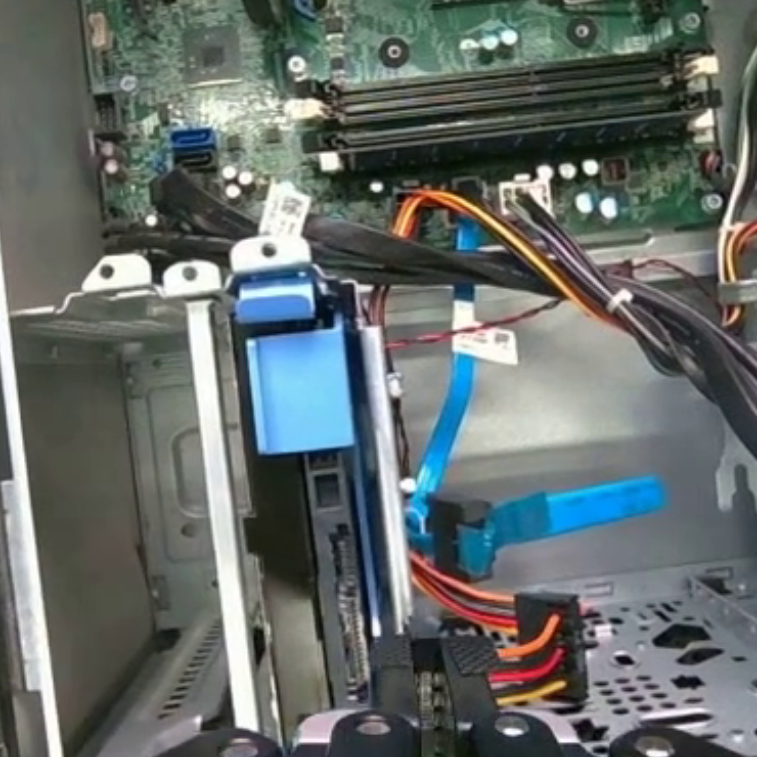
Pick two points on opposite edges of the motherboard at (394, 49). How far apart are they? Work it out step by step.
Physical span ~ 24.2 cm
Edges: (86, 49), (708, 49)
Apparent span = 708 - 86 = 622 px
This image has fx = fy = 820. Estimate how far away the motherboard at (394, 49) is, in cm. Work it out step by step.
Depth = focal length * physical span / apparent span = 820 * 24.2 / 622 = 31.9 cm
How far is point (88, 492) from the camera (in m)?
0.267
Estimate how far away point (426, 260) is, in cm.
25.9
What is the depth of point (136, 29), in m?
0.317
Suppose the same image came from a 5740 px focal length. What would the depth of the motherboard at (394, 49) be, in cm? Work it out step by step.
Depth = focal length * physical span / apparent span = 5740 * 24.2 / 622 = 223.3 cm
